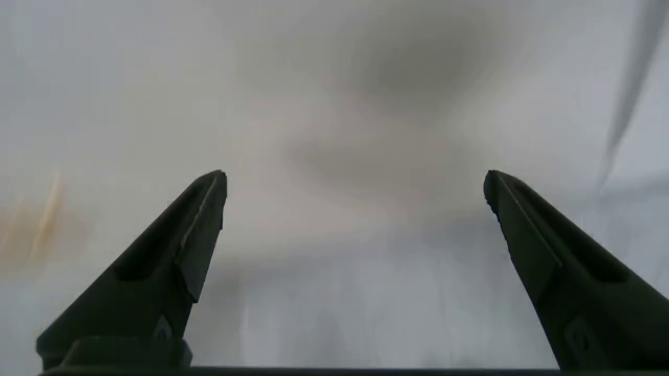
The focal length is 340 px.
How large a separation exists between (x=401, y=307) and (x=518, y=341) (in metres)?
0.208

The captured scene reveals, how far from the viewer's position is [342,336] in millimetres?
744

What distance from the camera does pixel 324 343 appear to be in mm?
769

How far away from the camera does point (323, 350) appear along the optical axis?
767 mm

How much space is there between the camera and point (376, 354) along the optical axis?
690 mm

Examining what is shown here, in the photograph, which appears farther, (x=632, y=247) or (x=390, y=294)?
(x=390, y=294)

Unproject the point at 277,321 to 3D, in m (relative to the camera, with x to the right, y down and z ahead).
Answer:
(-0.140, 0.337, 0.858)

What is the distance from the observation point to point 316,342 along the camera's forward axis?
2.567 ft

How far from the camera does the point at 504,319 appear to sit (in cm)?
56.5

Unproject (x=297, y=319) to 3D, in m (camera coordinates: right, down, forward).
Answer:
(-0.087, 0.318, 0.823)

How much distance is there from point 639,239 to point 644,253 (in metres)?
0.019

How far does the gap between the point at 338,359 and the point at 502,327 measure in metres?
0.349

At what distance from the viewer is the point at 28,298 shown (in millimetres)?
578

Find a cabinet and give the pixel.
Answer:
(335,104)

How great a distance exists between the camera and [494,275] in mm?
586

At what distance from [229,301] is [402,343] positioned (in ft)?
1.485

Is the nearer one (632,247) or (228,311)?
(632,247)
